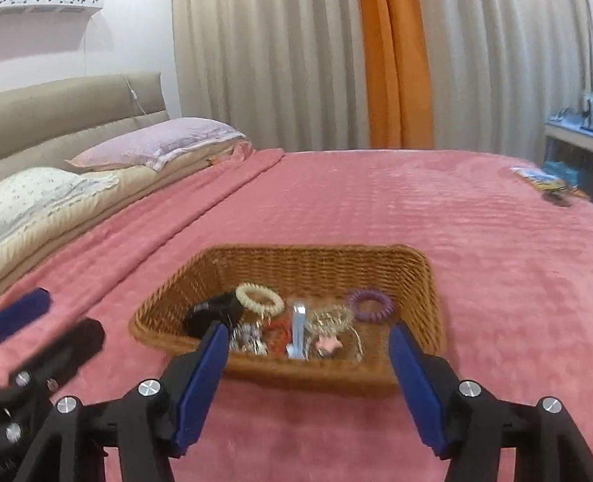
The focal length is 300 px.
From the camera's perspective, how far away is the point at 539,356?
0.215m

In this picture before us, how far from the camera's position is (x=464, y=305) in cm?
31.1

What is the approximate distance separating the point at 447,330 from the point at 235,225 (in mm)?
469

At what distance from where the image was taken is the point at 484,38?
1355 mm

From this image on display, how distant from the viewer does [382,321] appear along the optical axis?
11.60 inches

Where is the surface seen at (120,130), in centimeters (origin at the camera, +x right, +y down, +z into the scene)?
(-90.4, -57.1, 130.0)

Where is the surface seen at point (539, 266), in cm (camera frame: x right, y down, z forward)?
(36.7, 3.4, 35.1)

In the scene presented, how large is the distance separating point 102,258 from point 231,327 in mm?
405

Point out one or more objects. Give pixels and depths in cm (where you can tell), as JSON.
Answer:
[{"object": "purple coil bracelet", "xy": [370, 304]}, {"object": "pale blue clip", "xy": [296, 328], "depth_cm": 28.4}, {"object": "pink star charm", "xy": [330, 342], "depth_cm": 26.5}, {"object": "cream coil bracelet", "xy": [259, 299]}, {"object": "wicker basket", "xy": [312, 259], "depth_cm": 36.5}]

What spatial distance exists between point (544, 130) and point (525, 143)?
7.58 inches

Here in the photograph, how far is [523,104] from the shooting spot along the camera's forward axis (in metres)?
1.446

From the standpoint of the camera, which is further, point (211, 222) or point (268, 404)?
point (211, 222)

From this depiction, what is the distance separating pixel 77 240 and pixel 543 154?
2476mm

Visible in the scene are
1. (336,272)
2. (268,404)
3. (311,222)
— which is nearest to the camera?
(268,404)

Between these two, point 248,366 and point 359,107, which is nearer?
point 248,366

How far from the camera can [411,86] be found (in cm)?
165.1

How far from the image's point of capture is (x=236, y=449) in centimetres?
19.5

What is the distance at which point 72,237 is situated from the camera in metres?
0.568
